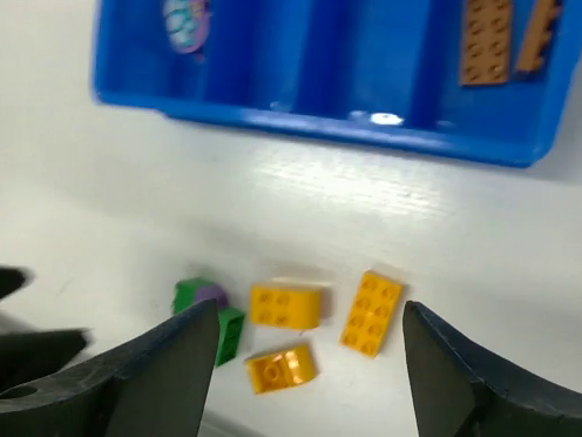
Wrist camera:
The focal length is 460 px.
To set a cup at the far right of the pair in the image, next to which object should it go, the green brick seen at (229, 317) or the yellow brick seen at (378, 294)?
a. the green brick
b. the yellow brick
Answer: b.
If a line-scan sensor read this frame column by column starting from the left edge, which would it capture first, the yellow brick seen at (378, 294) or the green brick seen at (229, 317)?
a. the green brick
b. the yellow brick
Answer: a.
